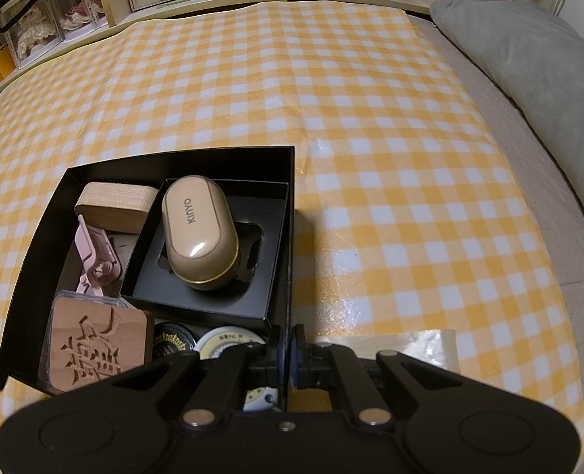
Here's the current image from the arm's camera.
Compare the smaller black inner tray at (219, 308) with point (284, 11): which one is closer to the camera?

The smaller black inner tray at (219, 308)

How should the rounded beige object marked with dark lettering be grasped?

Gently, around its sides

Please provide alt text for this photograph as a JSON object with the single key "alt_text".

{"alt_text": "An open black box holding assorted small items on a checked tablecloth, with a dark gripper in the foreground"}

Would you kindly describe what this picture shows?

A dark gripper is positioned at the edge of an open black container of assorted small objects, which rests on a table covered with a yellow-and-white checked cloth.

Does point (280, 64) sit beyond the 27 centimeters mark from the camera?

Yes

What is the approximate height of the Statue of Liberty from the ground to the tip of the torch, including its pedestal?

The Statue of Liberty stands approximately 93 metres tall from the ground to the tip of the torch.

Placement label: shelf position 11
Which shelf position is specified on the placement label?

Shelf position 11

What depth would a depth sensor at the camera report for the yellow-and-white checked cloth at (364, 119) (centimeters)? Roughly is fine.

30 centimeters

